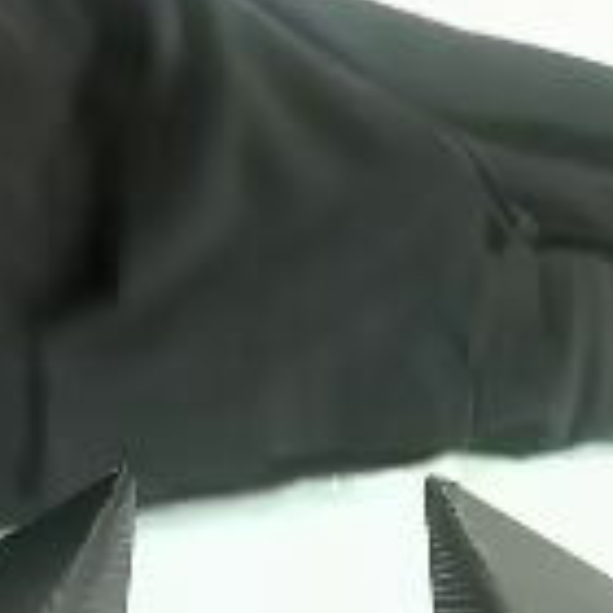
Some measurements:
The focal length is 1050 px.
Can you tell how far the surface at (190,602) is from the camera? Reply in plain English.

In this image, the depth of the surface at (190,602) is roughly 352 mm.

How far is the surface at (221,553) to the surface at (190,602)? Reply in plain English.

Between the surface at (221,553) and the surface at (190,602), the distance is 19 mm.

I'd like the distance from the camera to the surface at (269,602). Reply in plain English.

The surface at (269,602) lies at roughly 374 mm from the camera.

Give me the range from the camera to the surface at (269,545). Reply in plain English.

Along the camera's viewing axis, the surface at (269,545) is 369 mm out.

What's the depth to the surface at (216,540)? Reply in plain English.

The camera is separated from the surface at (216,540) by 354 mm.

